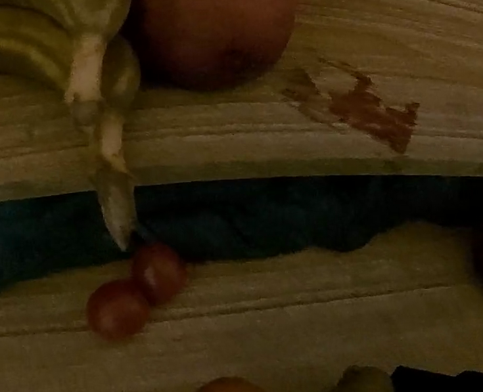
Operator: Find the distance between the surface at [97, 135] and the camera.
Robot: 15.8 centimeters
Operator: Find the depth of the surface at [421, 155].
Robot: 20.0 centimeters
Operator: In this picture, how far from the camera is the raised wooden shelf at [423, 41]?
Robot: 25.9 centimeters
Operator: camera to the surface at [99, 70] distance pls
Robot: 15.0 centimeters
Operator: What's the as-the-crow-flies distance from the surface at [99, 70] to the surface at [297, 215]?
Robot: 10.9 centimeters
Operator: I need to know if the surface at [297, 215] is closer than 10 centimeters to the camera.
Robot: no
